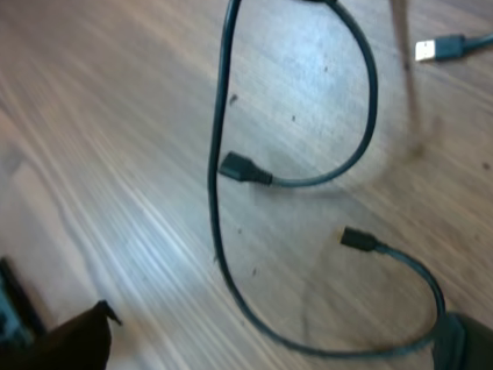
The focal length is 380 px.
(1) The small plug located at (238, 168) is on the left or the right of the end effector?
Solution: The answer is left.
(2) Estimate depth: the small plug located at (238, 168).
Solution: 33.3 centimeters or so.
